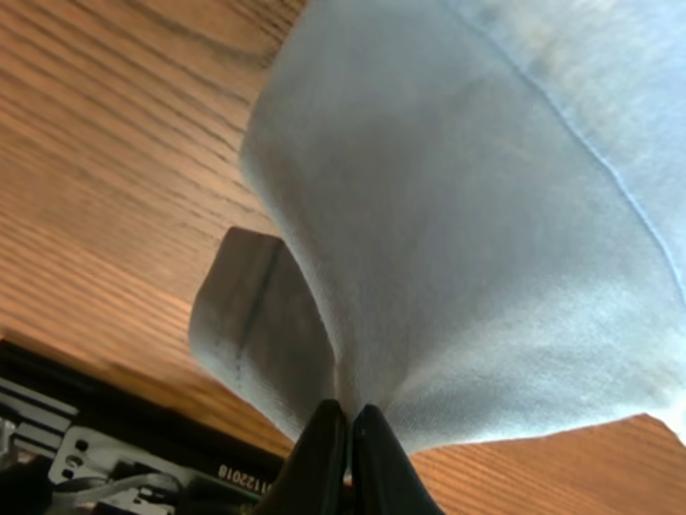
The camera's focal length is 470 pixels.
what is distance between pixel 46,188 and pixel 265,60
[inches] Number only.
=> 4.1
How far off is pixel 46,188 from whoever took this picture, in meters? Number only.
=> 0.181
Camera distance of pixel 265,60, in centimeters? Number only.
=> 14.5
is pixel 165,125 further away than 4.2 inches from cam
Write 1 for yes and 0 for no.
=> 1
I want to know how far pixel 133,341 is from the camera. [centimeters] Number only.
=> 22.8
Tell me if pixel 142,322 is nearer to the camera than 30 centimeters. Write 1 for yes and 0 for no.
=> 1
